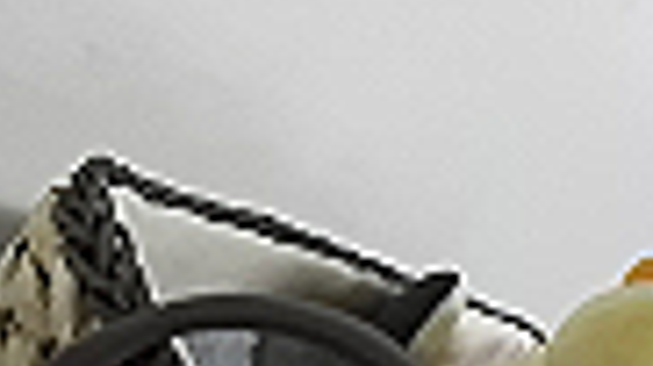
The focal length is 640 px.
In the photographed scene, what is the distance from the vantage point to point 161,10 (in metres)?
0.364

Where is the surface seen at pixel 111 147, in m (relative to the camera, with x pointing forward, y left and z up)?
(0.399, 0.134, 0.022)

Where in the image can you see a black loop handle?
[240, 326]

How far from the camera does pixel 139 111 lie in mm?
396

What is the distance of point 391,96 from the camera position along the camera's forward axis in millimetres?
487

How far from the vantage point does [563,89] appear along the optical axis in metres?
0.581

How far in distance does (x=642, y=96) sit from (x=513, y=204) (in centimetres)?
16.7

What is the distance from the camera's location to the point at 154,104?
397 millimetres

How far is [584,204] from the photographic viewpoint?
745 mm

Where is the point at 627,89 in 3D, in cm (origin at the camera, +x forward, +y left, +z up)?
(63.4, -29.4, 9.1)

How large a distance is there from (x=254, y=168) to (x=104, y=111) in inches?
4.73

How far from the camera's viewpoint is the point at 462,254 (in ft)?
2.230

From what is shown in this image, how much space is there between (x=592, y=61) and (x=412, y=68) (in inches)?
7.75

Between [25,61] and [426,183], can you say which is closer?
[25,61]

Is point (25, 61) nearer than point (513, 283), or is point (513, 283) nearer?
point (25, 61)

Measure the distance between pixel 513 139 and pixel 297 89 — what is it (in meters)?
0.245

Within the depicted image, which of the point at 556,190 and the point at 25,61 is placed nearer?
the point at 25,61

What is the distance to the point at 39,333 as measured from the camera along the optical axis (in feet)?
0.644
